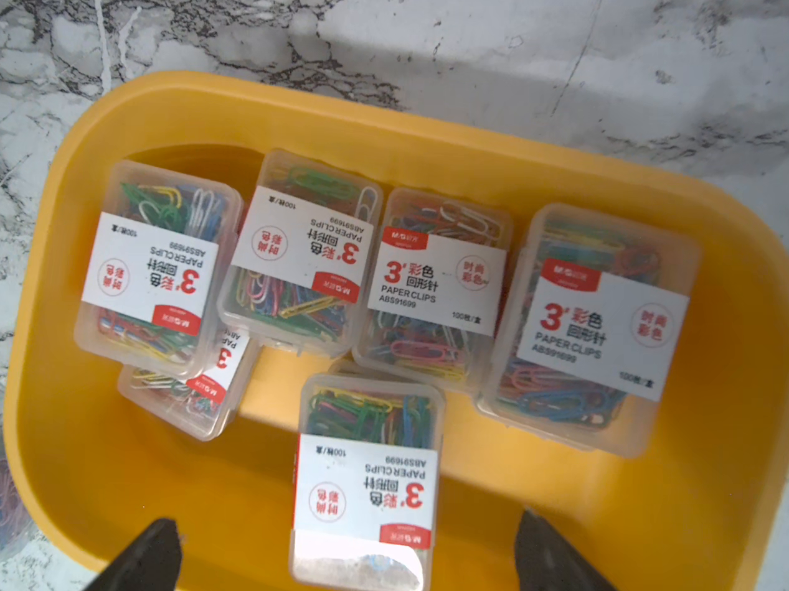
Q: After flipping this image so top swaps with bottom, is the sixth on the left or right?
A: Left.
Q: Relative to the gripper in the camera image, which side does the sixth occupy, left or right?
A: Left.
